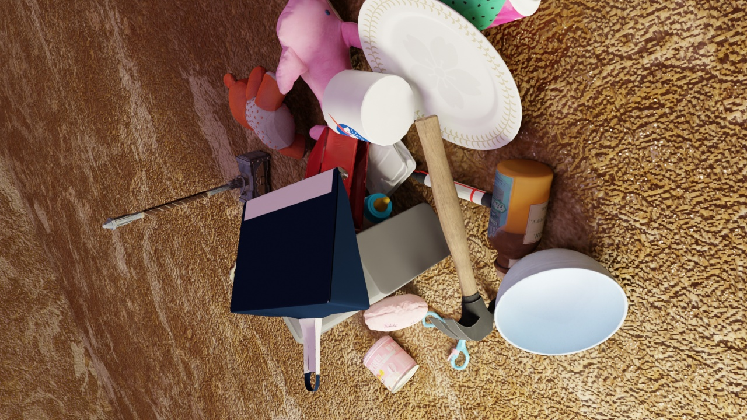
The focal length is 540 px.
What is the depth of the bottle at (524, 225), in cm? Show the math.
Opposite edges: (522, 158), (502, 276)
Real span ≈ 15.3 cm
Span in the image = √((522 − 502)² + (276 − 158)²) = 120 px
Depth = focal length × real span / span in the image = 540 × 15.3 / 120 = 68.8 cm
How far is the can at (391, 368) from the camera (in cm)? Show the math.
Opposite edges: (372, 346), (407, 381)
Real span ≈ 8.8 cm
Span in the image = √((407 − 372)² + (381 − 346)²) = 49 px
Depth = focal length × real span / span in the image = 540 × 8.8 / 49 = 97.0 cm
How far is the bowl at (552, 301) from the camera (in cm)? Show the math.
Opposite edges: (494, 304), (628, 303)
Real span ≈ 16.4 cm
Span in the image = √((628 − 494)² + (304 − 303)²) = 134 px
Depth = focal length × real span / span in the image = 540 × 16.4 / 134 = 66.1 cm
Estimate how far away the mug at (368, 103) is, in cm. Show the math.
Opposite edges: (321, 106), (415, 106)
Real span ≈ 12.9 cm
Span in the image = 415 − 321 = 94 px
Depth = focal length × real span / span in the image = 540 × 12.9 / 94 = 74.1 cm
